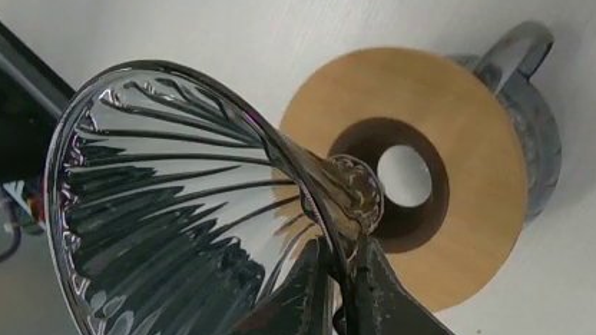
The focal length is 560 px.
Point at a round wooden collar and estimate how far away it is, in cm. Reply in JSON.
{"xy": [381, 98], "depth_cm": 24.0}
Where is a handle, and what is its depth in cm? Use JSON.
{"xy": [535, 33], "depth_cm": 30.1}
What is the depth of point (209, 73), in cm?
42.0
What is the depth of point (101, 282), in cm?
17.7
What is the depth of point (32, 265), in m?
0.581
